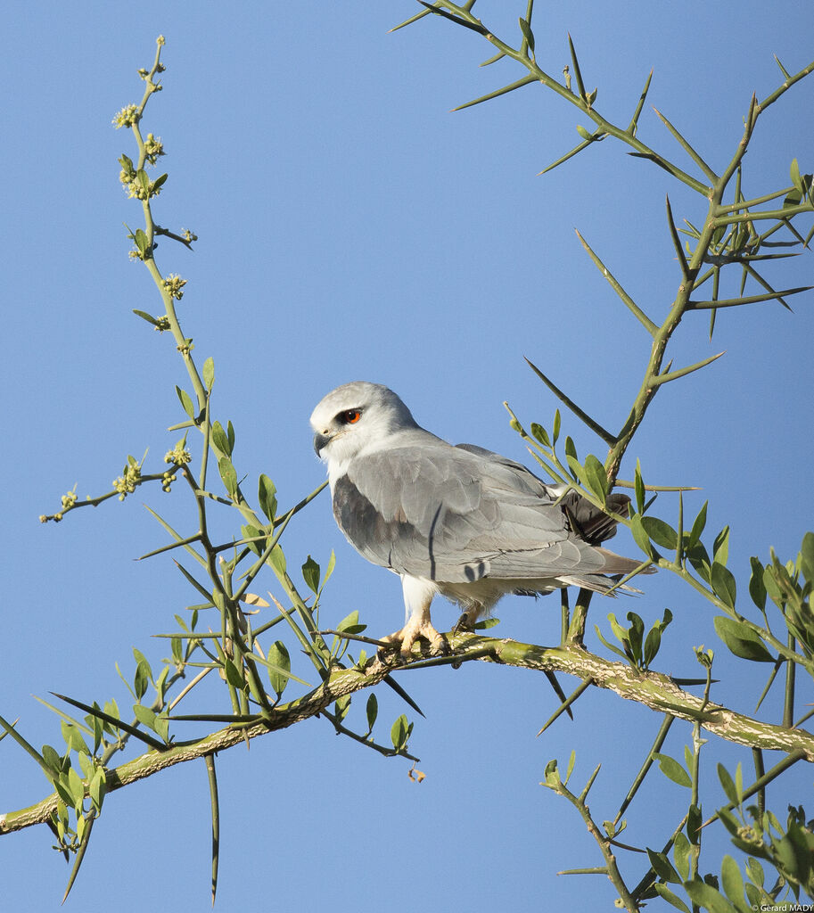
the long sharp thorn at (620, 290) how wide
0.2in, roughly.
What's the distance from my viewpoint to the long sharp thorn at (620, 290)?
I'd say 37.3in.
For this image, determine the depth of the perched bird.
Looks like 51.6in.
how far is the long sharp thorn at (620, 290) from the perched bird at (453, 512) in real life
Close to 16.1in.
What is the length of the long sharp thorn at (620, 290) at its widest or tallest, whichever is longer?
3.5in end to end.
